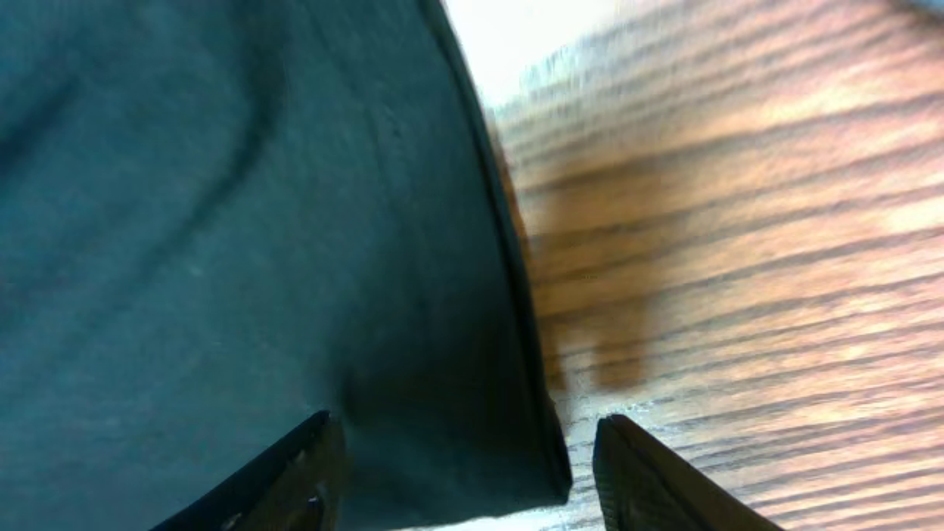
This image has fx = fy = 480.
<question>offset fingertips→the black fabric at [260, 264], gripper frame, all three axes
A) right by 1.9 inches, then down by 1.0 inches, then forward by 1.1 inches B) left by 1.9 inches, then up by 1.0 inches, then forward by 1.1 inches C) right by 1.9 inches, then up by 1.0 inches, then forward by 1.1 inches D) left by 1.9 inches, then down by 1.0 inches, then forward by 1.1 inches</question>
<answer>B) left by 1.9 inches, then up by 1.0 inches, then forward by 1.1 inches</answer>
